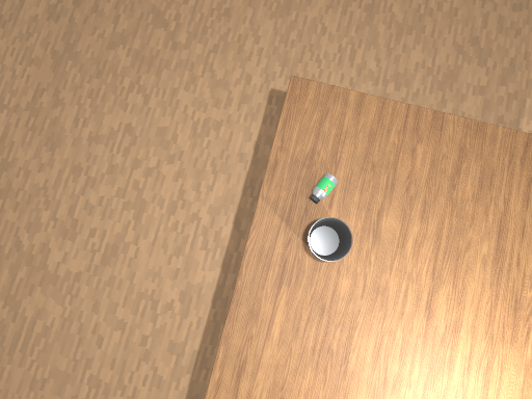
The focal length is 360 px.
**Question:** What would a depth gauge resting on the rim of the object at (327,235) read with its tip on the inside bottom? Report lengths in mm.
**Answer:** 97

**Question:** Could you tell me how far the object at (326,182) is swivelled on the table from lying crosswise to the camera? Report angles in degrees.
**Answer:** 50

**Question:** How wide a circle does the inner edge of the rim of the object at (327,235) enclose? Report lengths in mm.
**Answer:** 115

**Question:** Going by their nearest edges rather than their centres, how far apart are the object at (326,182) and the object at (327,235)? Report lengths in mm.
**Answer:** 57

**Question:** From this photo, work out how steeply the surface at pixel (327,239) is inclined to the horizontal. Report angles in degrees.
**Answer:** 0

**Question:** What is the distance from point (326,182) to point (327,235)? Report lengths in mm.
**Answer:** 157

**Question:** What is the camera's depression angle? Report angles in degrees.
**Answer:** 81

